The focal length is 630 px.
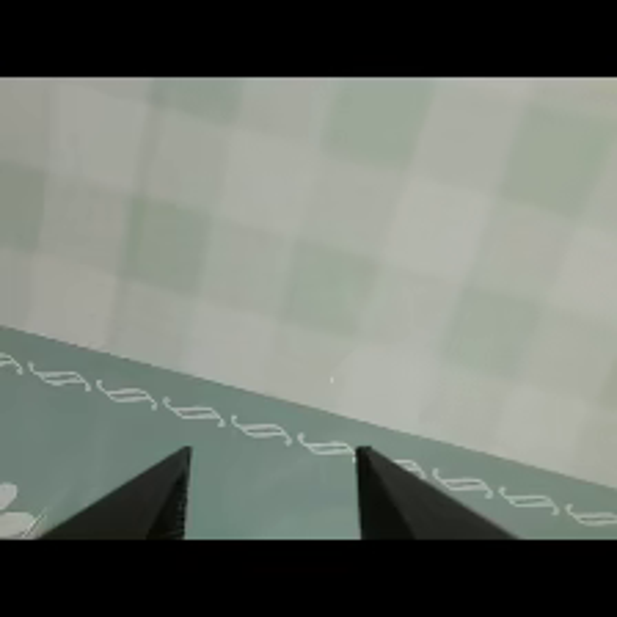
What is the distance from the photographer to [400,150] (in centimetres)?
28.4

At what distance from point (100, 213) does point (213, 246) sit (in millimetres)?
56

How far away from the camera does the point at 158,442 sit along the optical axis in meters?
0.331

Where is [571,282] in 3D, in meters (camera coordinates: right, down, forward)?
(0.142, -0.029, 0.296)

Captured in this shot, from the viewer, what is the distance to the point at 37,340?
1.053 feet

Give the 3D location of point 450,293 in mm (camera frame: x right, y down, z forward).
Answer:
(87, -24, 301)

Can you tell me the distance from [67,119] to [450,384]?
22.1 cm

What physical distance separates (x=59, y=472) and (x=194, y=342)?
4.11 inches

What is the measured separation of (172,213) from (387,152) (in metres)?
0.103

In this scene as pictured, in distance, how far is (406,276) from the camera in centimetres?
30.0

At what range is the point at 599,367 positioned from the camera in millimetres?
307

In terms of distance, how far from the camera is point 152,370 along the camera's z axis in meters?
0.321

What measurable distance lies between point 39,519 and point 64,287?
130 mm

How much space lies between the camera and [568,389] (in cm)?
31.2

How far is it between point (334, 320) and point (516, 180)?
0.104m

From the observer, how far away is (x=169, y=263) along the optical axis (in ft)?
1.001

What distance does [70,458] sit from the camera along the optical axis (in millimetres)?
336

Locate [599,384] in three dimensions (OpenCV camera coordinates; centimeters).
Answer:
(16.2, 2.0, 31.0)
